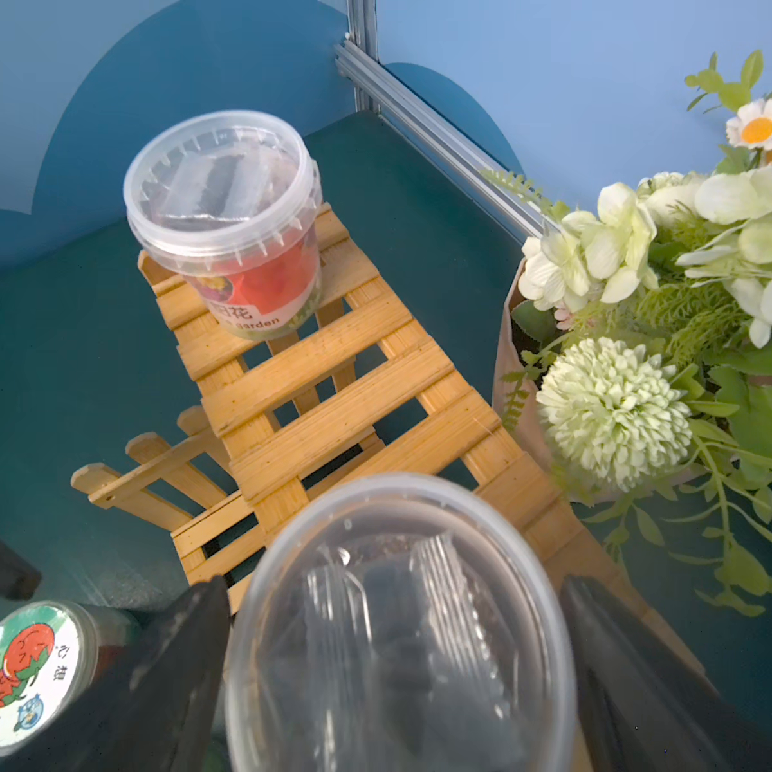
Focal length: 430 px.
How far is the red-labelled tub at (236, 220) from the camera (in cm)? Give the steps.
Real size ≈ 6.2 cm
Opposite edges: (184, 277), (306, 146)
Size in pixels = √((306 - 184)² + (277 - 146)²) = 179 px
Depth = focal length × real size / size in pixels = 430 × 6.2 / 179 = 14.9 cm
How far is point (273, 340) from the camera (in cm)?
20.2
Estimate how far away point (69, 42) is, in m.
0.50
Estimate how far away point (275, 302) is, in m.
0.18
